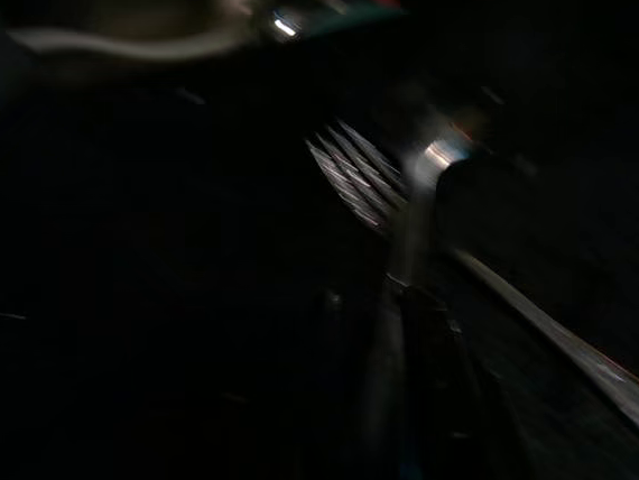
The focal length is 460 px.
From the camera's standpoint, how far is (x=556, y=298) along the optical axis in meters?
0.118

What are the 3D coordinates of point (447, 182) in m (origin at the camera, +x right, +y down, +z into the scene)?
(0.038, -0.017, 0.133)

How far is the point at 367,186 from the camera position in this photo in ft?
0.443

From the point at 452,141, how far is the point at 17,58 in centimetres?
12.0

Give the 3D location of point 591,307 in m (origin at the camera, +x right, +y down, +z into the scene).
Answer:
(0.075, 0.019, 0.124)

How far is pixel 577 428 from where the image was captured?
0.094 meters

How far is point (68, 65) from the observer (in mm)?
125

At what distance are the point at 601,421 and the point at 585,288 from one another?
40mm

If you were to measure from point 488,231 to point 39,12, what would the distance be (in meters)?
0.137

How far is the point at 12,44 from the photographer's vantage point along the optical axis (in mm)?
117

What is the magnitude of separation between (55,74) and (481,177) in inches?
4.85

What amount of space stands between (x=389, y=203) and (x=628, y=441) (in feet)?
0.259

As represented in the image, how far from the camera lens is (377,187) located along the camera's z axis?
0.442 feet

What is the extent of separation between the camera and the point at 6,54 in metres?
0.116

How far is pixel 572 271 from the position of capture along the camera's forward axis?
0.403 feet

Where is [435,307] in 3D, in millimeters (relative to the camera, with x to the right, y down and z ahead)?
(24, 14, 95)

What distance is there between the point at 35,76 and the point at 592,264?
16.3cm

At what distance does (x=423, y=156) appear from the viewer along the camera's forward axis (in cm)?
13.6
